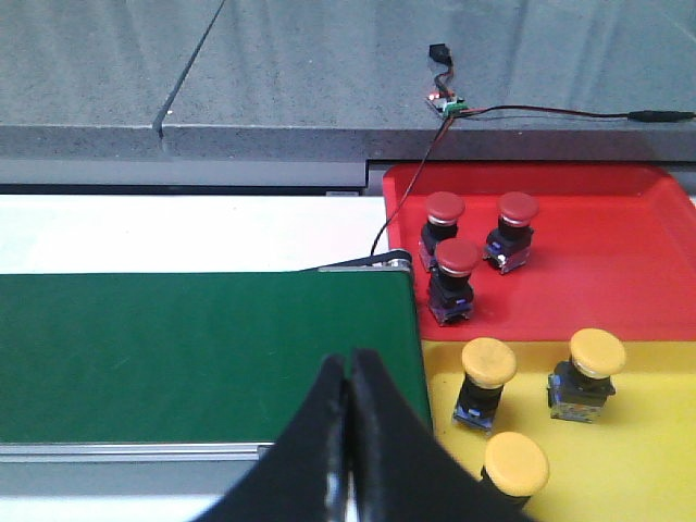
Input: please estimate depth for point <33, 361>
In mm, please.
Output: about 377 mm
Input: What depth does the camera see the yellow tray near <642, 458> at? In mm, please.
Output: about 396 mm
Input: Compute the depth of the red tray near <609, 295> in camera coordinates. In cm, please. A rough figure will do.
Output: about 51 cm
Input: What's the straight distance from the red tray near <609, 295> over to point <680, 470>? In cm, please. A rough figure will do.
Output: about 17 cm
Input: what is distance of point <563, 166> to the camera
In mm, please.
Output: about 604 mm
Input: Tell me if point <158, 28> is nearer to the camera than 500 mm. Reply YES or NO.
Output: NO
